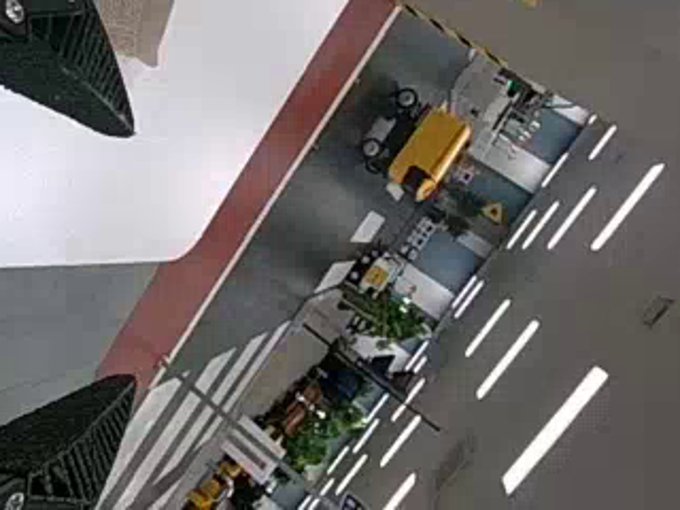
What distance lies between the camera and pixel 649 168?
639.1 cm

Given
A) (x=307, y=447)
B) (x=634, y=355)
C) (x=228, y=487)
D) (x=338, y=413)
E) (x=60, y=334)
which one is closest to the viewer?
(x=60, y=334)

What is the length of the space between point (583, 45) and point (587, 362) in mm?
3004

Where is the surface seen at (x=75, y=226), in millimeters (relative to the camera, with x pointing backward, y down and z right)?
(-384, -25, -228)

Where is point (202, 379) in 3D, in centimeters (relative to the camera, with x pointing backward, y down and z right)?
(-447.6, 122.3, -135.1)

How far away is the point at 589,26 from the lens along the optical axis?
1.94 m

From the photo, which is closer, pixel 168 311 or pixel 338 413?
pixel 168 311

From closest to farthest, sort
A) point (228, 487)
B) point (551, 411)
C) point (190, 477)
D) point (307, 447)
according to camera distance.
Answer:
point (551, 411), point (190, 477), point (228, 487), point (307, 447)

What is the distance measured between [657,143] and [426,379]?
876.5 cm

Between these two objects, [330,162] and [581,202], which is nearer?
[330,162]

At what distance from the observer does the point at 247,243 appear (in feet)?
10.82

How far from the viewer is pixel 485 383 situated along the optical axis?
6520mm

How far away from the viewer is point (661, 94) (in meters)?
2.08

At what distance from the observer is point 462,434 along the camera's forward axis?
234.09 inches

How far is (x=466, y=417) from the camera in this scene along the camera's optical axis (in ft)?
20.71

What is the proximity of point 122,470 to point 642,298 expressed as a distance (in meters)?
4.74

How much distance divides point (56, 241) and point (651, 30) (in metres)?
2.27

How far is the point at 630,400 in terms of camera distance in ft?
10.51

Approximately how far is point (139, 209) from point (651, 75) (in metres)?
2.29

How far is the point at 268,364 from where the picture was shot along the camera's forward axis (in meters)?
6.94

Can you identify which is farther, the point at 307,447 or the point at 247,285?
the point at 307,447

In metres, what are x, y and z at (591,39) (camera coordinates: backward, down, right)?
(-2.017, -0.930, 1.082)

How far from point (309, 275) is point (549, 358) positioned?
2866 mm
